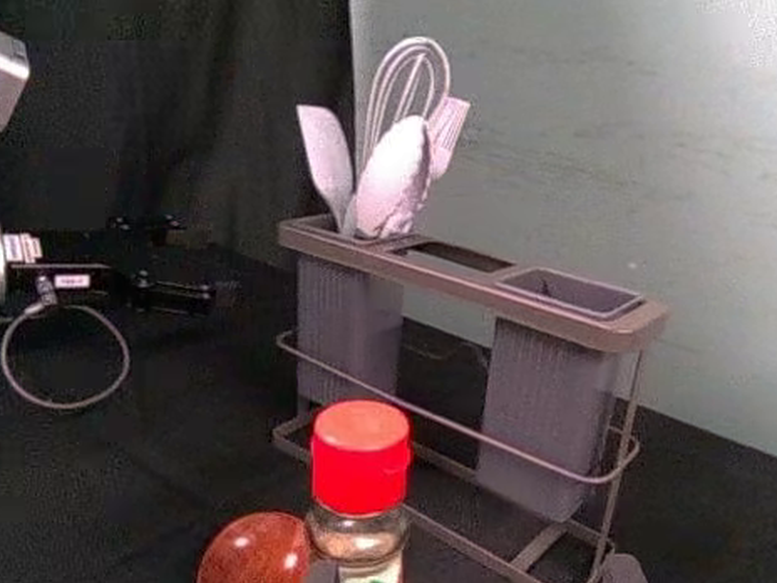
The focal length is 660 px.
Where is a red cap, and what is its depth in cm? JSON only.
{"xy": [362, 456], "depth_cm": 19.1}
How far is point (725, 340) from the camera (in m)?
0.844
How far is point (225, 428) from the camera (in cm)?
49.0
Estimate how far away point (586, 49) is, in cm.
85.0
